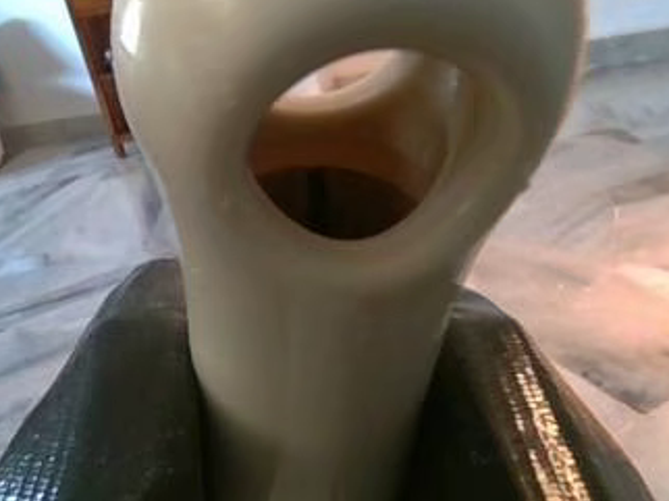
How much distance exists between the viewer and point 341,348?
0.064 metres

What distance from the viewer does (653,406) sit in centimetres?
125.7

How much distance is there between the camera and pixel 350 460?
0.237 feet

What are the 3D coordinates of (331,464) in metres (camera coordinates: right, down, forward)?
(0.000, 0.018, 0.071)

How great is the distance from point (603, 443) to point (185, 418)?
1.42 inches

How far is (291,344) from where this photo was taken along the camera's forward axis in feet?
0.208

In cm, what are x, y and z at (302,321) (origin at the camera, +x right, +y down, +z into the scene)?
(-0.2, 0.5, 6.3)

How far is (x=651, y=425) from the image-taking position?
4.025 ft

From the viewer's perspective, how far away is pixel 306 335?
0.207 ft

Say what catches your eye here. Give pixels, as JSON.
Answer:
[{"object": "cream brush handle", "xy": [337, 256]}]

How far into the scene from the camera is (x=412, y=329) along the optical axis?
0.067 metres

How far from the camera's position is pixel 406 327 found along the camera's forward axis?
2.61 inches
